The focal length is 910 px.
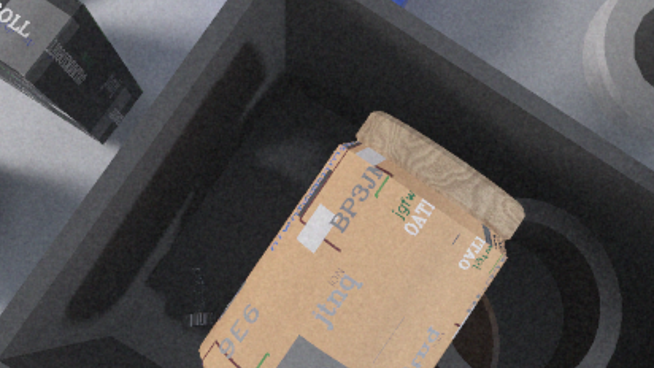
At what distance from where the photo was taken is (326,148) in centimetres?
57.7

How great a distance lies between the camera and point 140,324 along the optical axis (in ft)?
1.83

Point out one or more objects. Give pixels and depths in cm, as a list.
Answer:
- jar [359,294]: 32.9 cm
- box [2,16]: 40.6 cm

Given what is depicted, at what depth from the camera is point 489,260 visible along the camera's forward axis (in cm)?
34.3

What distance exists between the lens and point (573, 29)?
23.51 inches

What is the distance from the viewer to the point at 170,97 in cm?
35.6

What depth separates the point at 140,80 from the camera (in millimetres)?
580

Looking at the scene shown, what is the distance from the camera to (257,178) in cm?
57.2

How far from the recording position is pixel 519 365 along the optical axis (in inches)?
22.25
